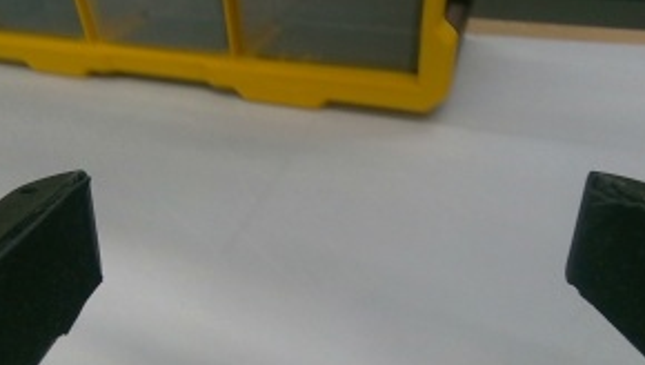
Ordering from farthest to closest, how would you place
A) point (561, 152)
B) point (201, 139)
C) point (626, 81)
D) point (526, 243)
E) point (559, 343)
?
1. point (626, 81)
2. point (201, 139)
3. point (561, 152)
4. point (526, 243)
5. point (559, 343)

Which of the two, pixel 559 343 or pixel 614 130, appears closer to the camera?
pixel 559 343

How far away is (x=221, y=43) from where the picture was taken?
1.012ft

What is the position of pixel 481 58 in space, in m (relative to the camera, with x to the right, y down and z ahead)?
(0.114, -0.089, 0.353)

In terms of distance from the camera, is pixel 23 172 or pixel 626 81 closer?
pixel 23 172

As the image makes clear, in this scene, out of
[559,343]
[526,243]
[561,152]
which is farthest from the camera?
[561,152]

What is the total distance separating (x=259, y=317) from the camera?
0.182 meters

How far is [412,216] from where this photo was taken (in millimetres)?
223

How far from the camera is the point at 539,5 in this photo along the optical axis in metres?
1.514

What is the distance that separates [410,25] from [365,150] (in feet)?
0.234

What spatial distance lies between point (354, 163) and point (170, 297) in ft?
0.383

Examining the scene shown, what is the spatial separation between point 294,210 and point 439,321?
8.4 cm

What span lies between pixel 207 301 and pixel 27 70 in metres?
0.302

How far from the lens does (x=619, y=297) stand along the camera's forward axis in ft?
0.274

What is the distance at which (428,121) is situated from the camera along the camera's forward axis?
0.942ft

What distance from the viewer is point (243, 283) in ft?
0.639

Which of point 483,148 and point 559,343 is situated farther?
point 483,148

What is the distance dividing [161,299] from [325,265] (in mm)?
68

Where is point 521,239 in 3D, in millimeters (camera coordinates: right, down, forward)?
(83, 24, 209)

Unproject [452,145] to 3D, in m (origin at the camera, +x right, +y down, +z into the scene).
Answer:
(0.070, -0.020, 0.267)

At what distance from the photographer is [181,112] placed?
309 mm

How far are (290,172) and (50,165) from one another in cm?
13.9

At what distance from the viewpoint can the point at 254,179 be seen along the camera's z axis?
0.820 ft
